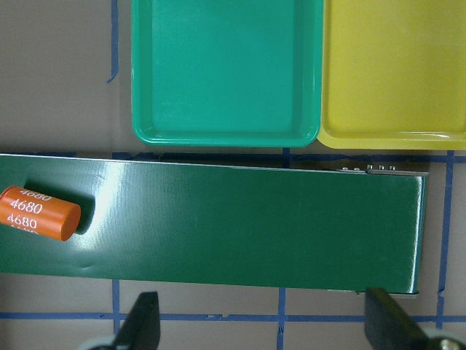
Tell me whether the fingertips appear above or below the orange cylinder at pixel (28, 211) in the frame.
below
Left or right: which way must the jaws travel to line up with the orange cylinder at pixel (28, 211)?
left
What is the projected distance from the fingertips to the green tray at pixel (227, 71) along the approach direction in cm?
~32.9 cm
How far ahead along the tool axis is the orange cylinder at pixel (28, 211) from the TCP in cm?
~23.5 cm
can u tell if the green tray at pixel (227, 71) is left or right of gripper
left
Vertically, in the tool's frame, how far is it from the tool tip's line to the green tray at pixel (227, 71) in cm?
up: 16.6 cm
